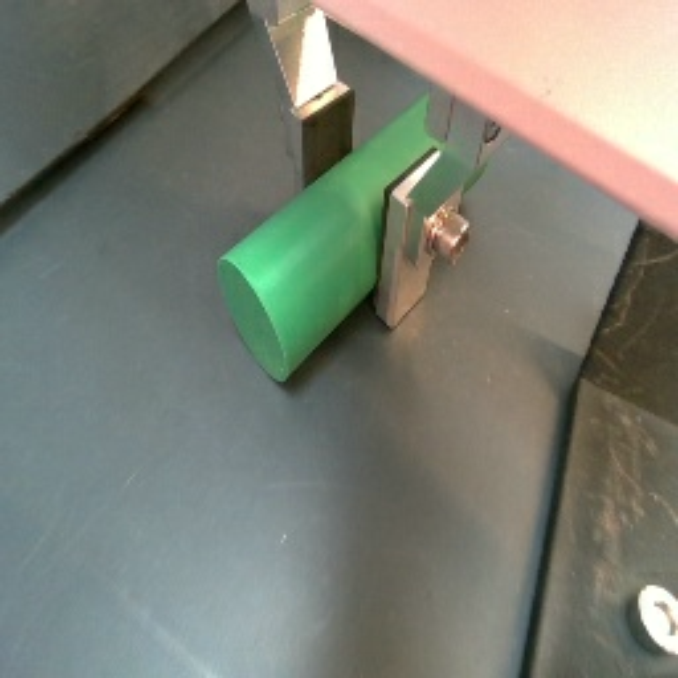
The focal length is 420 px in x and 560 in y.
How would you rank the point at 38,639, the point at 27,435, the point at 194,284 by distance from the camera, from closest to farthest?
the point at 38,639, the point at 27,435, the point at 194,284

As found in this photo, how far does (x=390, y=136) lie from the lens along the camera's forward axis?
0.445 feet

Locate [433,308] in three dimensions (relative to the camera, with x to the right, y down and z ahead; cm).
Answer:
(3.5, -0.9, 14.4)

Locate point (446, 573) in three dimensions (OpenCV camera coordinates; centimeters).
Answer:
(2.9, 4.4, 10.5)

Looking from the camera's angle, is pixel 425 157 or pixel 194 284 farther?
pixel 194 284

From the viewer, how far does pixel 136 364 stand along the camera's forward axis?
134 millimetres

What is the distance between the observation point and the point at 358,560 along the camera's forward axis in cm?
10.7

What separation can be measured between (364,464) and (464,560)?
3.2 cm

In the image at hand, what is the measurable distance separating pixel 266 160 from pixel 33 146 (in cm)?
9.3

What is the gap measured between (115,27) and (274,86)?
7.4 centimetres

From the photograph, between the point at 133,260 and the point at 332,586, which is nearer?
the point at 332,586

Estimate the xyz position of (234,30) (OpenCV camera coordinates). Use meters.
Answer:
(-0.055, -0.133, 0.234)

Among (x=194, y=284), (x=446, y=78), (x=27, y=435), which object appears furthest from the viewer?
(x=194, y=284)

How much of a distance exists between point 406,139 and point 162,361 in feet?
0.316

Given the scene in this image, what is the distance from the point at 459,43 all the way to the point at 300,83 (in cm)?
7.3

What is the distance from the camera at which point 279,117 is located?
0.196 metres

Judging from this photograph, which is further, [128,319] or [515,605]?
[128,319]

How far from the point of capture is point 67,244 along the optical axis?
0.519 feet

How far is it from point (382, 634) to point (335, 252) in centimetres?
7.5

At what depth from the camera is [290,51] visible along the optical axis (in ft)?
0.392

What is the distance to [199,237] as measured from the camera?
16.0 cm

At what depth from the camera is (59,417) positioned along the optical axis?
12.5 centimetres

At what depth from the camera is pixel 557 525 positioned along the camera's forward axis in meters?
0.105
